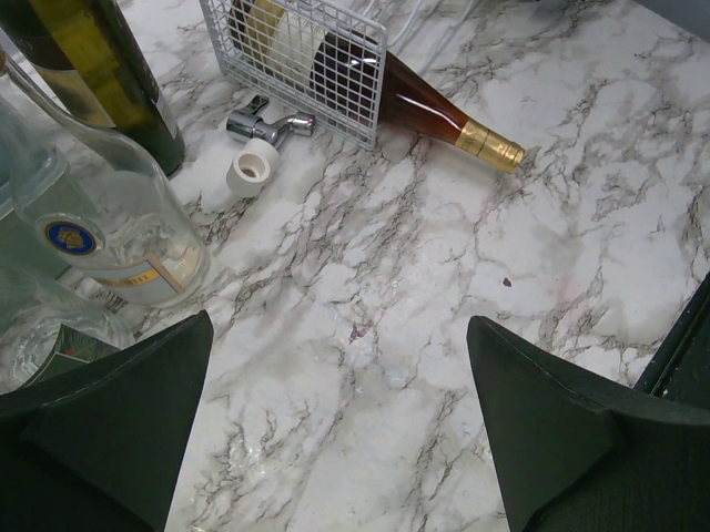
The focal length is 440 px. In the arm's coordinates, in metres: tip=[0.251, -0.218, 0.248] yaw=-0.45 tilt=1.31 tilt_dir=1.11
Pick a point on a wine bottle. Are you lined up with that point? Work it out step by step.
Wine bottle: pixel (80, 44)
Spot straight below the gripper: (342, 413)
Offset right in the picture ~ -0.183 m
Offset up in the picture ~ 0.222 m
Picture right, in the arm's axes = (cos(yaw), sin(yaw)) = (cos(-0.45), sin(-0.45)) = (0.900, -0.435)
Picture up, in the arm's axes = (-sin(yaw), cos(yaw)) = (0.435, 0.900)
Move = offset right * picture right + offset up * picture up = -0.183 * (0.900, -0.435) + 0.222 * (0.435, 0.900) = (-0.068, 0.279) m
New position = tip + move = (0.251, -0.218) + (-0.068, 0.279) = (0.183, 0.061) m
Distance to move = sqrt((-0.068)**2 + 0.279**2) = 0.287 m
Lined up (within 0.02 m)? 0.287 >= 0.02, so no
